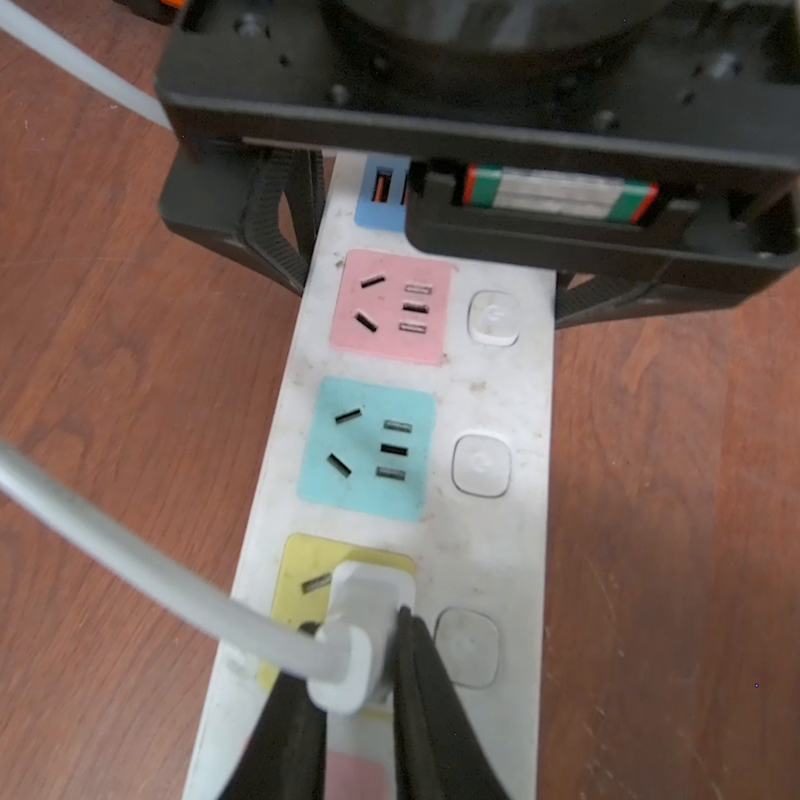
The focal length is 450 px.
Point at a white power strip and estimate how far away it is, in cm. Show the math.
Pixel: (472, 545)
Endpoints: (262, 468), (547, 481)
Span in pixels = √((547 − 262)² + (481 − 468)²) = 285 px
Real span ≈ 7.4 cm
Distance from the camera = focal length × real span / span in pixels = 450 × 7.4 / 285 = 11.7 cm
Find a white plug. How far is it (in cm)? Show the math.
Pixel: (369, 631)
Endpoints: (319, 629), (389, 647)
Span in pixels = √((389 − 319)² + (647 − 629)²) = 72 px
Real span ≈ 1.3 cm
Distance from the camera = focal length × real span / span in pixels = 450 × 1.3 / 72 = 8.1 cm
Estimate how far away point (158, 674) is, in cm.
13.1
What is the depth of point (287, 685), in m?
0.069
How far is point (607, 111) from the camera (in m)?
0.068
